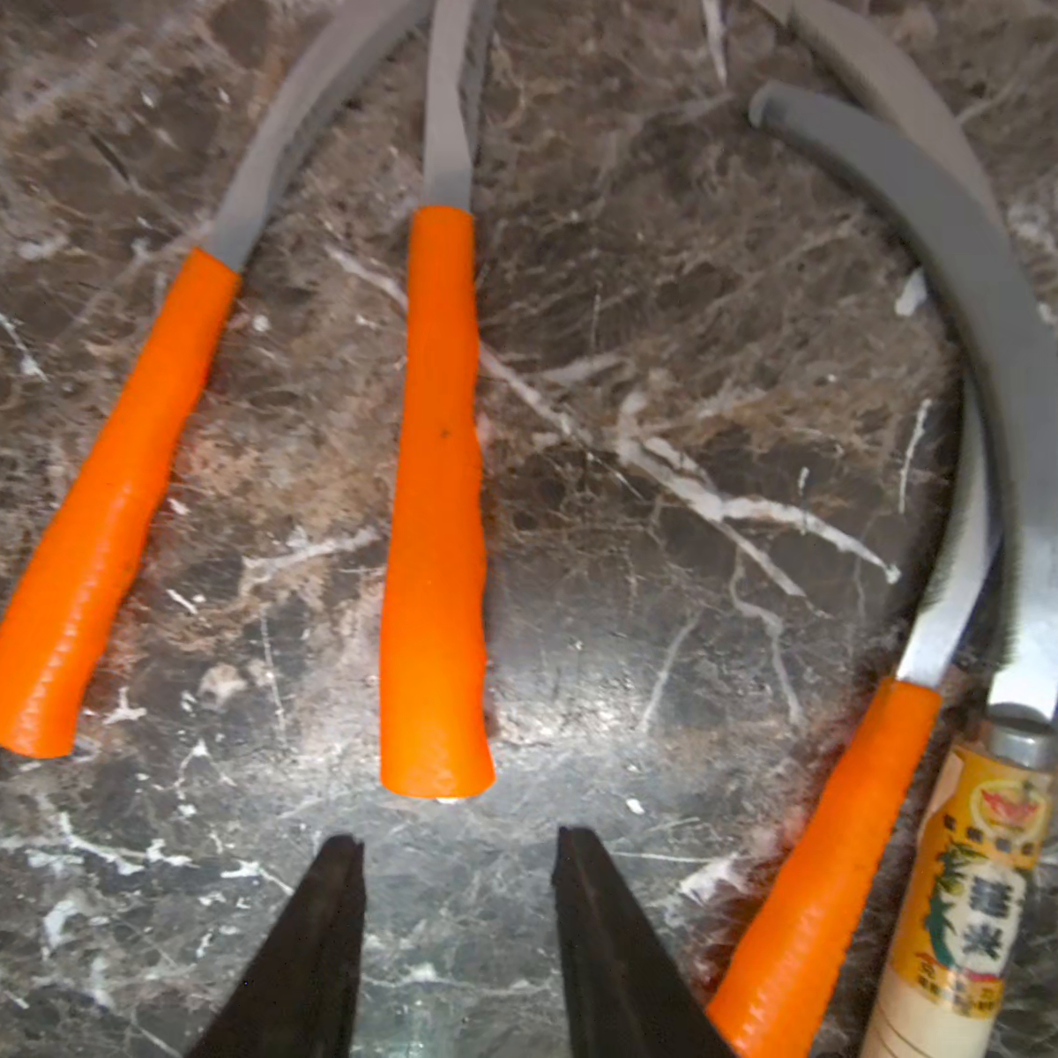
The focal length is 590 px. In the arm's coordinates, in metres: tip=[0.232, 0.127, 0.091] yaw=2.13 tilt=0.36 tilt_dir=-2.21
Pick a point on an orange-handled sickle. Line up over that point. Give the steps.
Orange-handled sickle: pixel (436, 762)
Where the gripper would land: (501, 671)
Gap right in the picture ≈ -0.015 m
Gap up in the picture ≈ -0.016 m
Picture right, in the arm's axes = (cos(yaw), sin(yaw)) = (cos(2.13), sin(2.13)) = (-0.531, 0.848)
Picture up, in the arm's axes = (-sin(yaw), cos(yaw)) = (-0.848, -0.531)
Move = gap right * picture right + gap up * picture up = -0.015 * (-0.531, 0.848) + (-0.016) * (-0.848, -0.531) = (0.022, -0.004) m
Target = tip + move = (0.232, 0.127) + (0.022, -0.004) = (0.254, 0.123) m
Length of the move = sqrt(0.022^2 + (-0.004)^2) = 0.022 m
Already lined up (within 0.02 m)? 0.022 >= 0.02, so no
